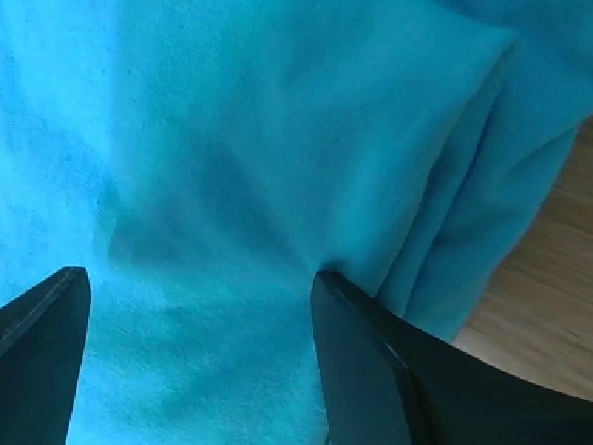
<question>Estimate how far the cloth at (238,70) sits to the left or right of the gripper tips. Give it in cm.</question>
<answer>right by 0.9 cm</answer>
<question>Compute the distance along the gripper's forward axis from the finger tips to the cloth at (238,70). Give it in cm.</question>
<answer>2.1 cm</answer>
